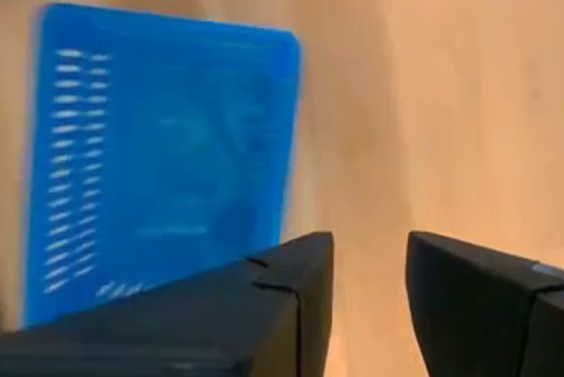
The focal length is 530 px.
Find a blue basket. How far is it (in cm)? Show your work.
Pixel: (166, 102)
Opposite edges: (31, 162), (286, 178)
Apparent size = √((286 − 31)² + (178 − 162)²) = 256 px
Physical size ≈ 13.2 cm
Distance from the camera = focal length × physical size / apparent size = 530 × 13.2 / 256 = 27.3 cm
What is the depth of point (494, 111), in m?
0.296
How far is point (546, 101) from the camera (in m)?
0.295
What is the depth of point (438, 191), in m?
0.303
